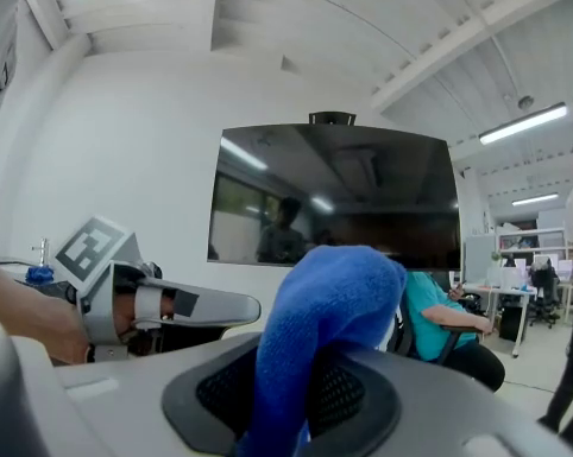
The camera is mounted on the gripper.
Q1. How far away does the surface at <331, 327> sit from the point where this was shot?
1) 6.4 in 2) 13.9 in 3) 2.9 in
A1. 3

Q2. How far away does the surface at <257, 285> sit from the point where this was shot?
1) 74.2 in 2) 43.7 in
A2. 2

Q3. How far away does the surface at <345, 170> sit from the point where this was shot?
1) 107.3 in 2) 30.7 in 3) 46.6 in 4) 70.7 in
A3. 2

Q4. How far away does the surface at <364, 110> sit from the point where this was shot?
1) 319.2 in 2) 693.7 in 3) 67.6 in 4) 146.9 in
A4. 3

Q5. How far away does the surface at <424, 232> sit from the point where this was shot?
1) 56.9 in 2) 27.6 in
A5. 2

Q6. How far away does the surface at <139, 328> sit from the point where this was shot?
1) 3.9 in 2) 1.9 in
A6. 1

